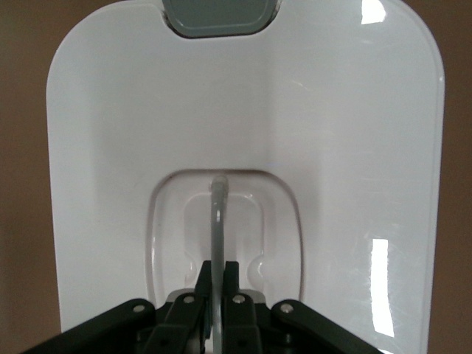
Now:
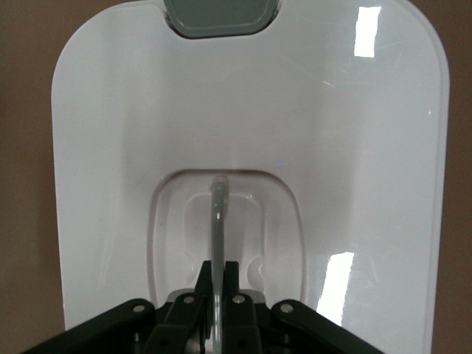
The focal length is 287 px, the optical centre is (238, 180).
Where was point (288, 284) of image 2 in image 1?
moved
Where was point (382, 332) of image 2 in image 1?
hidden
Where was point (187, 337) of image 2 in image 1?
on the gripper
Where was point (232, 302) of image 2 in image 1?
on the gripper
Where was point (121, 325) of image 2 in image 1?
on the gripper
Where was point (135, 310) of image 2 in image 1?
on the gripper
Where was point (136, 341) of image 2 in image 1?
on the gripper
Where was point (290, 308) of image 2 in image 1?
on the gripper
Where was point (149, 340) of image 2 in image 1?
on the gripper
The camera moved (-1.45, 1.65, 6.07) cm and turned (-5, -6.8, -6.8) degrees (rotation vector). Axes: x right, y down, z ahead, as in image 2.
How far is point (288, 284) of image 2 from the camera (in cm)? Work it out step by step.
Same point in image 1: it moved, so can't triangulate
Depth ≈ 17.6 cm
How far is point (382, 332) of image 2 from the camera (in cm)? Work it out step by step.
Same point in image 1: hidden, so can't triangulate
Depth ≈ 16.5 cm
